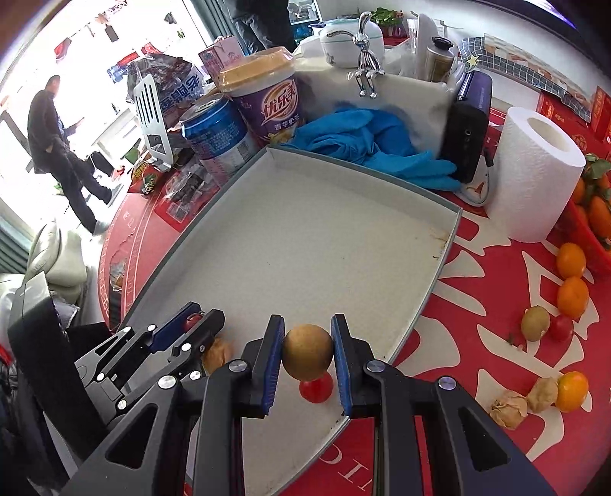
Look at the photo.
How far back is the spot at pixel (273, 153) relative to the spot at pixel (434, 132), as seen by the camera, in centimeters?
=> 6.9
Which is farther away in this picture, the spot at pixel (134, 341) or the spot at pixel (284, 127)?
=> spot at pixel (284, 127)
Depth check: which is nearer the camera, the spot at pixel (155, 348) or the spot at pixel (169, 268)?
=> spot at pixel (155, 348)
What depth would a depth sensor at the camera report for the spot at pixel (414, 373), in centimeters?
=> 13.6
I want to know how far the spot at pixel (169, 268) is from the spot at pixel (434, 132). I need it in centimeters.
=> 28.3
